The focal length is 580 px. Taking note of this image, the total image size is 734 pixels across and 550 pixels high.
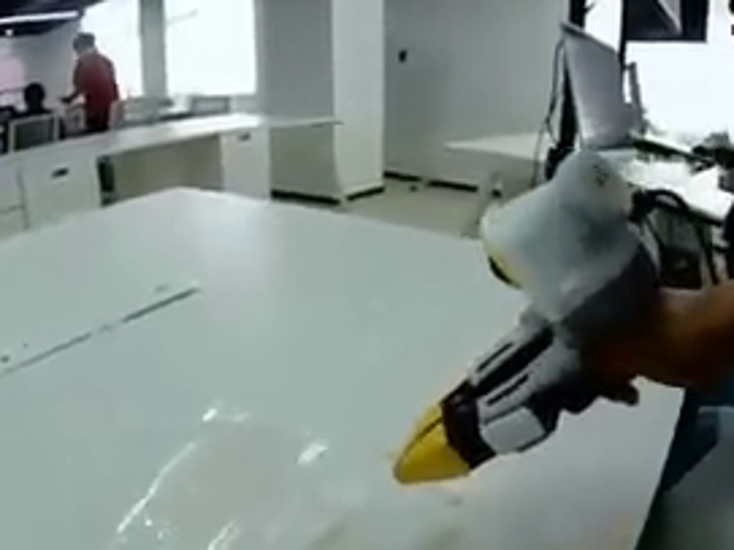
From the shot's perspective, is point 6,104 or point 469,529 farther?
point 6,104

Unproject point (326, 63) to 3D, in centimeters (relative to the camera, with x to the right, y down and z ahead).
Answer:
(-26.6, -159.3, 409.7)

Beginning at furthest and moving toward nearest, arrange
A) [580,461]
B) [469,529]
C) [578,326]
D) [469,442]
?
[580,461] > [469,529] > [469,442] > [578,326]

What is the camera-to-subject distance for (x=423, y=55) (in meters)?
4.84

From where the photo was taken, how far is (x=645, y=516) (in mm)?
359

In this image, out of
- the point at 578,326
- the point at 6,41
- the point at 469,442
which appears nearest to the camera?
the point at 578,326

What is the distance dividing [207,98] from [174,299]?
4.65m

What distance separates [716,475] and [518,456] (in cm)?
15.8

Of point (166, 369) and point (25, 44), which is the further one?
point (25, 44)

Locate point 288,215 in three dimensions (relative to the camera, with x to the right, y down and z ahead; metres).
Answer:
(-0.151, -0.118, 1.113)

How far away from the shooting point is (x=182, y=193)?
132.1 centimetres

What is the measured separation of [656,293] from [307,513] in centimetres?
25.6

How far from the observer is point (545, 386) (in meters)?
0.27

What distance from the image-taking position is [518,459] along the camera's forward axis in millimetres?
419

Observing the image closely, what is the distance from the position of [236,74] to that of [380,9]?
1558 mm

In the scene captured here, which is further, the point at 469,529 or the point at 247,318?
the point at 247,318

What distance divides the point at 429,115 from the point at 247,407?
15.728 feet

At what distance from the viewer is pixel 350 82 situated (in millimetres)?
4251

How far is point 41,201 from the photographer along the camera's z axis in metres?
2.18

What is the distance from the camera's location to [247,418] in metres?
0.46

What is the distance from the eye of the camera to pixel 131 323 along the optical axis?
0.62 m

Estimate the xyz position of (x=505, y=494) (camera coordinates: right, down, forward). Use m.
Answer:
(0.102, 0.152, 0.380)

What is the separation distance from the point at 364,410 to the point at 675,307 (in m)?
0.28
